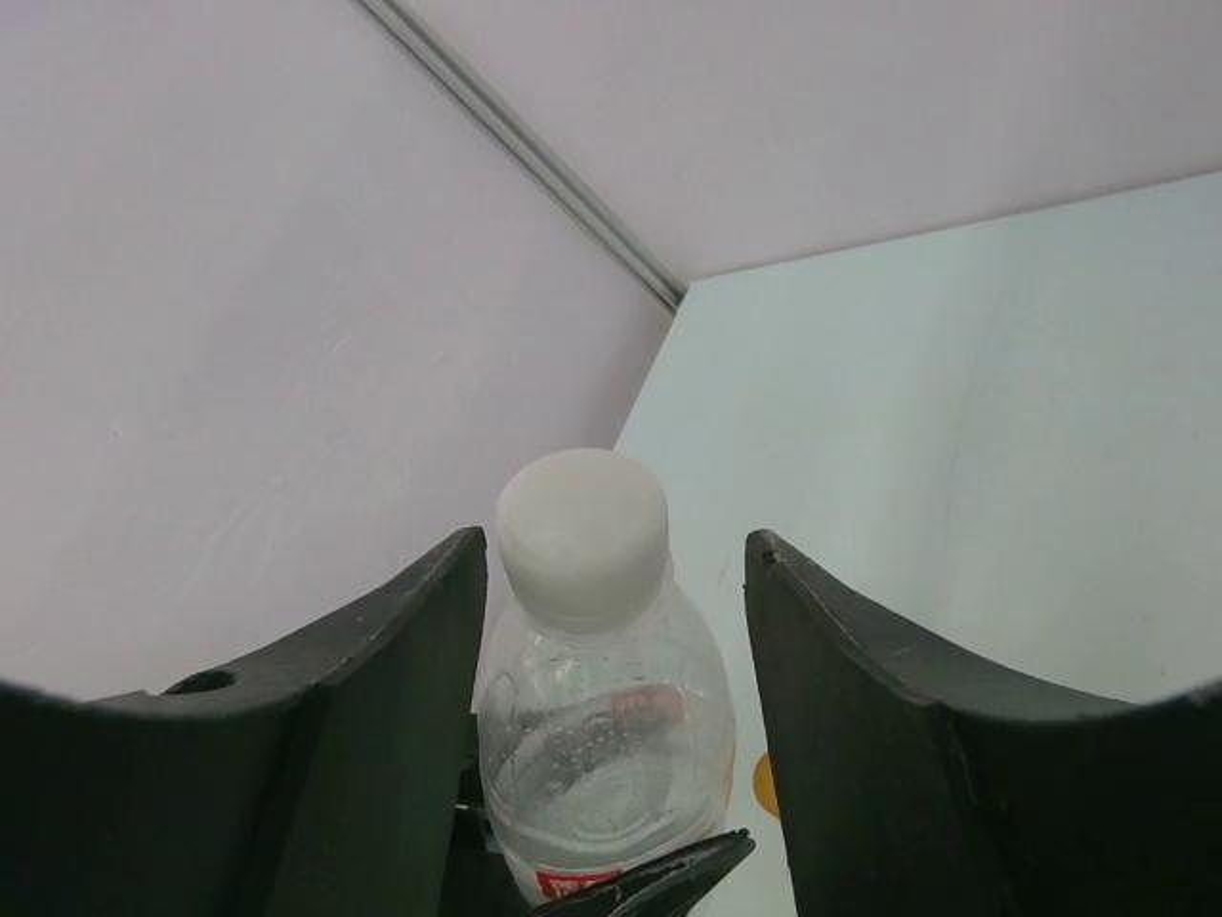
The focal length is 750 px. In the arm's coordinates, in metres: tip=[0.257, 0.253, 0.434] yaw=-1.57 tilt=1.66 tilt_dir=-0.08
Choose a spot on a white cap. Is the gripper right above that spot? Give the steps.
White cap: at (583, 530)
Going straight down, the gripper lands at: (613, 547)
Offset right in the image ≈ -0.001 m
Offset up in the image ≈ 0.001 m
Image right, in the arm's axes = (cos(yaw), sin(yaw)) = (cos(-1.57), sin(-1.57)) = (0.001, -1.000)
Image up, in the arm's axes = (-sin(yaw), cos(yaw)) = (1.000, 0.001)
Move = offset right × image right + offset up × image up = -0.001 × (0.001, -1.000) + 0.001 × (1.000, 0.001) = (0.001, 0.001) m
Target = tip + move = (0.257, 0.253) + (0.001, 0.001) = (0.258, 0.254) m
Distance to move = √(0.001² + 0.001²) = 0.001 m
Lined up (within 0.02 m)? 0.001 < 0.02, so yes
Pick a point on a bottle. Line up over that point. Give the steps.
Bottle: at (604, 707)
Going straight down, the gripper lands at: (613, 547)
Offset right in the image ≈ -0.039 m
Offset up in the image ≈ -0.005 m
Image right, in the arm's axes = (cos(yaw), sin(yaw)) = (cos(-1.57), sin(-1.57)) = (0.001, -1.000)
Image up, in the arm's axes = (-sin(yaw), cos(yaw)) = (1.000, 0.001)
Move = offset right × image right + offset up × image up = -0.039 × (0.001, -1.000) + (-0.005) × (1.000, 0.001) = (-0.005, 0.039) m
Target = tip + move = (0.257, 0.253) + (-0.005, 0.039) = (0.252, 0.292) m
Distance to move = √((-0.005)² + 0.039²) = 0.039 m
Lined up already (within 0.02 m)? 0.039 ≥ 0.02, so no
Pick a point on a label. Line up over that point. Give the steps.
Label: at (558, 883)
Going straight down, the gripper lands at: (613, 547)
Offset right in the image ≈ -0.085 m
Offset up in the image ≈ -0.029 m
Image right, in the arm's axes = (cos(yaw), sin(yaw)) = (cos(-1.57), sin(-1.57)) = (0.001, -1.000)
Image up, in the arm's axes = (-sin(yaw), cos(yaw)) = (1.000, 0.001)
Move = offset right × image right + offset up × image up = -0.085 × (0.001, -1.000) + (-0.029) × (1.000, 0.001) = (-0.029, 0.085) m
Target = tip + move = (0.257, 0.253) + (-0.029, 0.085) = (0.228, 0.338) m
Distance to move = √((-0.029)² + 0.085²) = 0.090 m
Lined up already (within 0.02 m)? 0.090 ≥ 0.02, so no
